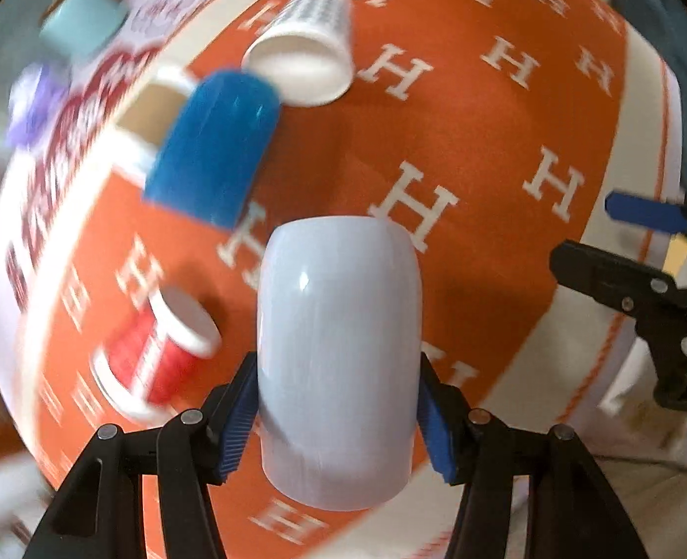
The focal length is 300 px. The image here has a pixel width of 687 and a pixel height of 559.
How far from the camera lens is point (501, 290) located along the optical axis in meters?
0.18

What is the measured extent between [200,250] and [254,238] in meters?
0.04

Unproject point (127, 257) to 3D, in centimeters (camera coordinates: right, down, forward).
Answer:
(-18.9, -1.9, 21.7)

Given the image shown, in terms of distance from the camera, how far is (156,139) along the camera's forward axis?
163mm

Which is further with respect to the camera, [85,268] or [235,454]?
[85,268]

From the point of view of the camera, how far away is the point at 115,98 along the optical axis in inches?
9.03

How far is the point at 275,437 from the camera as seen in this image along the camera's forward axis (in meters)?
0.09

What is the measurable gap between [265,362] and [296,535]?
228 mm

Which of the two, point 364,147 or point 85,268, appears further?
point 85,268

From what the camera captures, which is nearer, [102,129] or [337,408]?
[337,408]

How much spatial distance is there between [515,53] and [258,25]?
242mm

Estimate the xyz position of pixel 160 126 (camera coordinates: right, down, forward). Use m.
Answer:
(-0.126, -0.105, 0.163)

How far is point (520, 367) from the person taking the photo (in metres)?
0.18

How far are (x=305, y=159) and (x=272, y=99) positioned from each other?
5.0 cm

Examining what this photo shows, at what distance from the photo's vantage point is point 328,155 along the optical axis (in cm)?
19.9

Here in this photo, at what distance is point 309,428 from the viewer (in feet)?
0.28

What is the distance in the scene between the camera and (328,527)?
0.637ft

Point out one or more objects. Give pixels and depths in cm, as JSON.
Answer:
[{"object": "orange cloth", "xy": [468, 127], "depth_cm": 18.8}, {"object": "red paper cup", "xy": [156, 355], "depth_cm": 15.3}, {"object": "pale lilac cup", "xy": [337, 355], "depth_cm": 8.2}]
